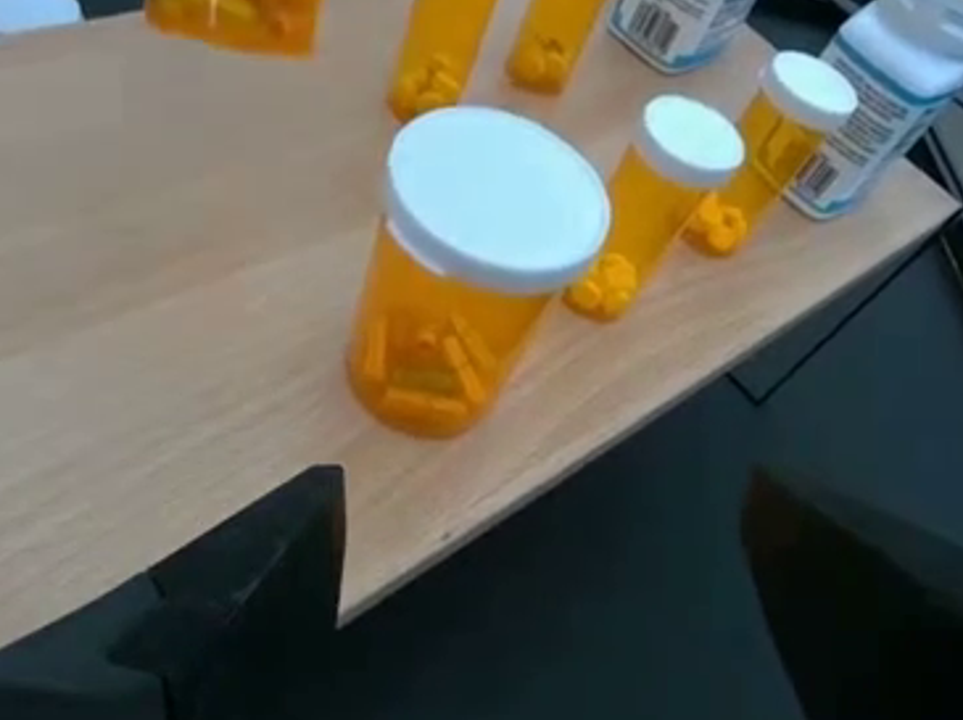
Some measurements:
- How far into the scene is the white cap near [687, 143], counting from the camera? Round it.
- 0.20 metres.
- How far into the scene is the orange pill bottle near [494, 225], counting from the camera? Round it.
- 0.16 metres.
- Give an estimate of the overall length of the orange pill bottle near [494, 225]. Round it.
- 0.07 metres.
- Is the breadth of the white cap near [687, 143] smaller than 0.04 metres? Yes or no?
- Yes.
